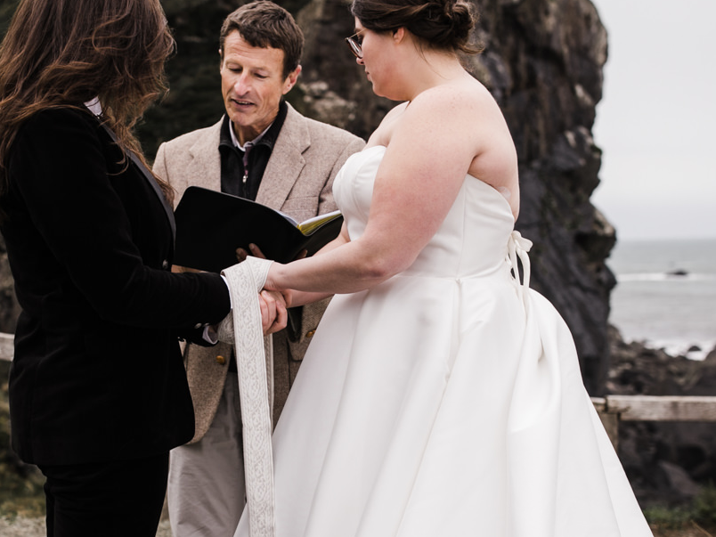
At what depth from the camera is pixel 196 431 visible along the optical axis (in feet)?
9.54

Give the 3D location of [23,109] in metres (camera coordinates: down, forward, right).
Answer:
(-0.32, 2.23, -0.69)

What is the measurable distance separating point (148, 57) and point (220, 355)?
97 centimetres

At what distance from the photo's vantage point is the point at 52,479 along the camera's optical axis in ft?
7.89

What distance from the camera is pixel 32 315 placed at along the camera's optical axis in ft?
7.80

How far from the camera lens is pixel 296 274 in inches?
103

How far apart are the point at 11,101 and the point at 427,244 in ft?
3.29

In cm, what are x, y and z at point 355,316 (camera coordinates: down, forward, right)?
(12, 271, -1)

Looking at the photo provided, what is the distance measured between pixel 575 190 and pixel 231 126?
24.3m

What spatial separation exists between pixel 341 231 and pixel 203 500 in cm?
87

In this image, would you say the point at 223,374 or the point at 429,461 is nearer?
the point at 429,461

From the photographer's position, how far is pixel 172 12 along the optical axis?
20365 millimetres

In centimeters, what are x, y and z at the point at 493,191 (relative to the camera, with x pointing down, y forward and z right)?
(-18, 269, 32)

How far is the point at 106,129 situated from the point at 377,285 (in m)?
0.75

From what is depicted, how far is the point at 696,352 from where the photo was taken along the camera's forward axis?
46.6 m

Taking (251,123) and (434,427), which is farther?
(251,123)

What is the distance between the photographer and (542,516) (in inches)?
93.2

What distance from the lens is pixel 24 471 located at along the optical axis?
1245 centimetres

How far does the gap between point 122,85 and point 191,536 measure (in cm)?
139

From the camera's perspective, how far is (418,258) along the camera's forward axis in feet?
8.75
